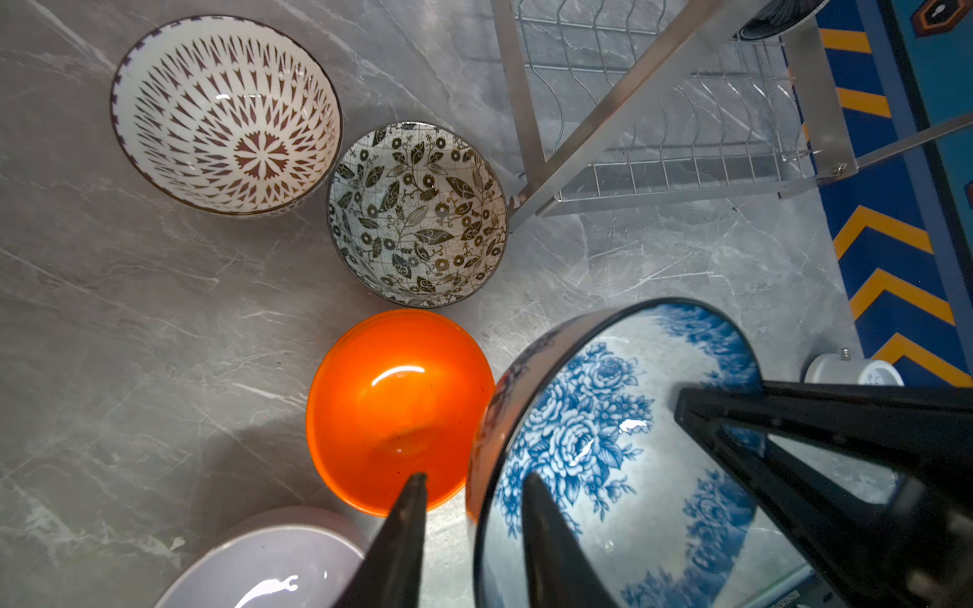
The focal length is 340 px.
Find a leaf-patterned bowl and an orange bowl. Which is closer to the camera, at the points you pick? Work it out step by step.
Leaf-patterned bowl: pixel (416, 216), depth ≈ 26.6 cm
Orange bowl: pixel (394, 406), depth ≈ 23.8 cm
Compare the depths: 23.8 < 26.6
Closer to the camera: orange bowl
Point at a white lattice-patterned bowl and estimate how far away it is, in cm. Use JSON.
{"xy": [226, 115], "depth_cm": 22.8}
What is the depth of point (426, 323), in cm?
21.3
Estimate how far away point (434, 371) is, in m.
0.24
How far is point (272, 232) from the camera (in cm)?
24.3
